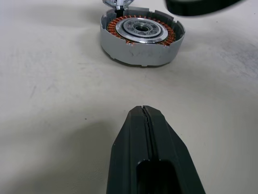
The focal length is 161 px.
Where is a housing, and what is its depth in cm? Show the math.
Location: (137, 54)
Edge pixels: (100, 31), (181, 41)
Size in the image = √((181 − 100)² + (41 − 31)²) = 82 px
True size ≈ 8.6 cm
Distance = focal length × true size ÷ size in the image = 161 × 8.6 ÷ 82 = 16.9 cm
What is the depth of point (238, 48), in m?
0.22
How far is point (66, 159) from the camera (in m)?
0.10
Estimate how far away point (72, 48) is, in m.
0.18
